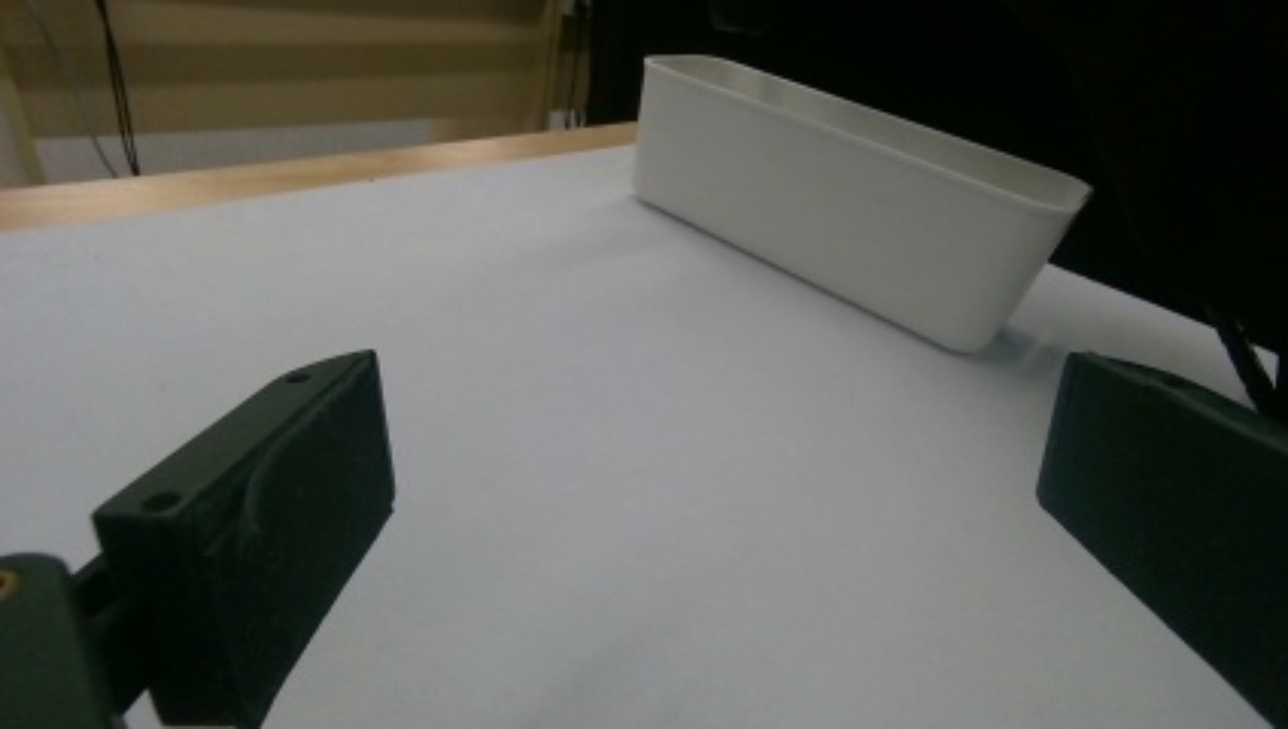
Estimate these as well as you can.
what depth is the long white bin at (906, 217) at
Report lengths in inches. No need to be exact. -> around 14 inches
